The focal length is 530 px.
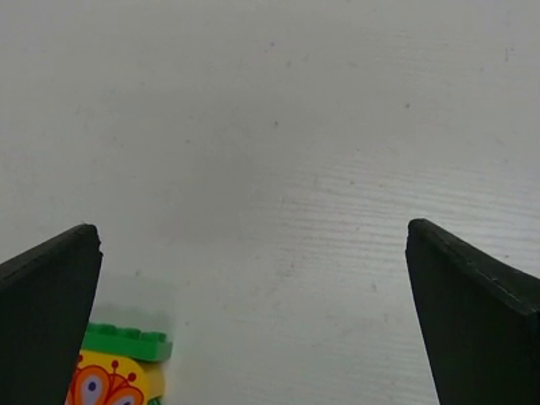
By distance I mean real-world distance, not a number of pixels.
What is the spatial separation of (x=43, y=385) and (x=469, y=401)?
0.087 metres

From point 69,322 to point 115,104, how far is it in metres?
0.265

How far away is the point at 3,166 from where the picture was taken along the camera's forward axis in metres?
0.365

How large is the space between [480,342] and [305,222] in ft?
0.780

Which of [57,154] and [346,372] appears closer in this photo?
[346,372]

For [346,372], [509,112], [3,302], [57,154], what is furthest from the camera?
[57,154]

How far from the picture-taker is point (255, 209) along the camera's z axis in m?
0.340

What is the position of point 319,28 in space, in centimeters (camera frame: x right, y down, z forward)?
(3.5, -12.2, 36.5)

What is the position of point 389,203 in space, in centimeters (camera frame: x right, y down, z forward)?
(7.4, 0.1, 33.2)

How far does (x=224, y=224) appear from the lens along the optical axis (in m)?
0.340

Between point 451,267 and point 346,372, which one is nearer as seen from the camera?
point 451,267

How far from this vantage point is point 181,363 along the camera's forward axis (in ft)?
1.058

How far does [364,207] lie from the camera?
33.3 cm

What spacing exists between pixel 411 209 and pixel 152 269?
165 millimetres

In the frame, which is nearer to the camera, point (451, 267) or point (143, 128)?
point (451, 267)

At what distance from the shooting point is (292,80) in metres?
0.358

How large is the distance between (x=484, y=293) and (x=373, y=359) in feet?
0.759

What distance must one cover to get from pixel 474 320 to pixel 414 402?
0.228m

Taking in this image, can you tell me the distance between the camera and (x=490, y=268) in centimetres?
10.4

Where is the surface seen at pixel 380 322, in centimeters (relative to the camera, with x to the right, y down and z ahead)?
(6.5, 7.0, 31.6)

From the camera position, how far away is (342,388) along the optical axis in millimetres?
310

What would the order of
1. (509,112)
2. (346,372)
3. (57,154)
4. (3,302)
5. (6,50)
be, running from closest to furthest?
1. (3,302)
2. (346,372)
3. (509,112)
4. (57,154)
5. (6,50)

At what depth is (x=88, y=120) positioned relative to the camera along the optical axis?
1.203ft
